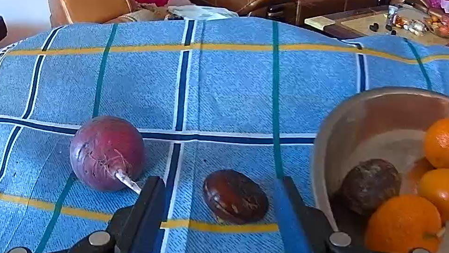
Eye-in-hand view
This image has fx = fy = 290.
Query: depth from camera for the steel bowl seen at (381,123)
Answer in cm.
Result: About 21.2 centimeters.
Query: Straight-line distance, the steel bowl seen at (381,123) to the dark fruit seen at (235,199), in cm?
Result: About 14.6 centimeters.
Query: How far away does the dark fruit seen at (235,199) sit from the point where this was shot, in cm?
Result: About 15.2 centimeters.
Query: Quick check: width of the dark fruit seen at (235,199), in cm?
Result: About 4.0 centimeters.
